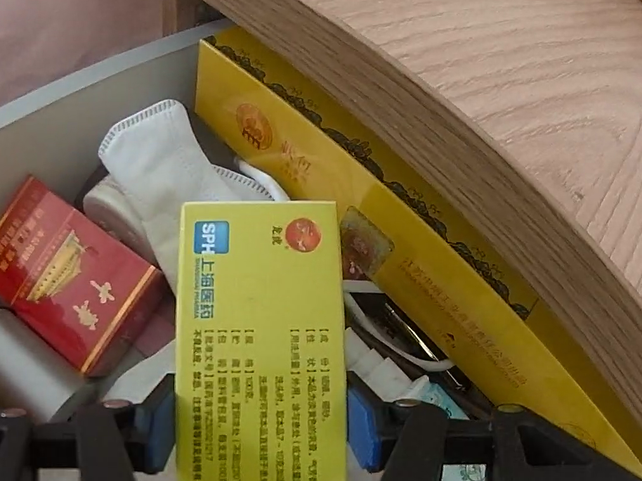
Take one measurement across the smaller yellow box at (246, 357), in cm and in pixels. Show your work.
Real size ≈ 4.5 cm
Edge pixels: (176, 358), (344, 356)
Apparent size = √((344 − 176)² + (358 − 356)²) = 168 px
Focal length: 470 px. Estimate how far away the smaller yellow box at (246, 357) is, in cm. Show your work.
Distance from the camera = focal length × real size ÷ apparent size = 470 × 4.5 ÷ 168 = 12.6 cm
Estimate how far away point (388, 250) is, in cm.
18.6
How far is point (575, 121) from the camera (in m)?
0.11
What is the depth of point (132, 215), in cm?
20.1
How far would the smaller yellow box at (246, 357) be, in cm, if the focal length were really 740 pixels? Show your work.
Distance from the camera = focal length × real size ÷ apparent size = 740 × 4.5 ÷ 168 = 19.8 cm
